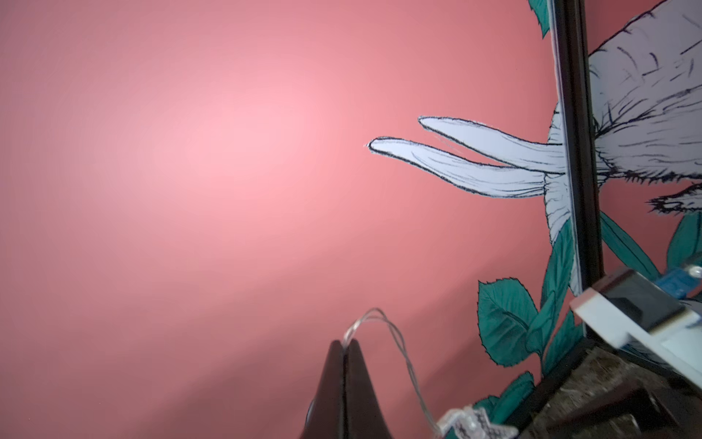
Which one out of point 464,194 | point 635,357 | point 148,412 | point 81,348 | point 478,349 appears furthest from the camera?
point 635,357

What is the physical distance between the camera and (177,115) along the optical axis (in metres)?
0.25

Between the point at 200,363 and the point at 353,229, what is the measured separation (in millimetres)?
227

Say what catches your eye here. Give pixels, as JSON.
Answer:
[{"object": "small translucent star bulb", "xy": [471, 421]}, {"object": "thin clear-wire string light", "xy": [395, 334]}]

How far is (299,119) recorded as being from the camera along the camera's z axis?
0.30m

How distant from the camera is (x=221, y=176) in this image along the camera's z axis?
26.9 cm

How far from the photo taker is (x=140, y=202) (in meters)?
0.24

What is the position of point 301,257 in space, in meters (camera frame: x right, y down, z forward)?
(-0.055, 0.053, 0.311)

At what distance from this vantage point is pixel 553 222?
1.674 ft

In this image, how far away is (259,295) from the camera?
0.959 ft

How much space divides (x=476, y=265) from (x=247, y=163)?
0.40 meters

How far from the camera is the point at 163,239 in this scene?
25.1 centimetres

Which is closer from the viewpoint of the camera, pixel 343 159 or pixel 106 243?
pixel 106 243

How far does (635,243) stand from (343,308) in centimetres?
59.2

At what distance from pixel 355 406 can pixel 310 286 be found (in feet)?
0.86

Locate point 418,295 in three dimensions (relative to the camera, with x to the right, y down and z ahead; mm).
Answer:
(116, 122, 390)

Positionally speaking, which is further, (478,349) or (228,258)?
(478,349)

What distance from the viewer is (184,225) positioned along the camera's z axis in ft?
0.84
